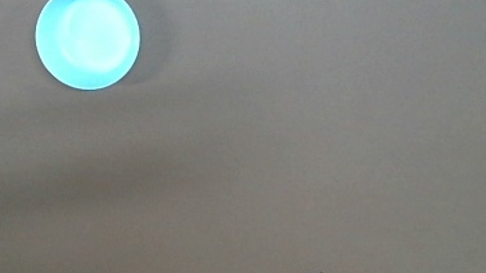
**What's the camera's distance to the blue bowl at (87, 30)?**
63 cm, roughly.

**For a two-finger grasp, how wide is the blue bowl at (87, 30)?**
I'd say 12 cm.

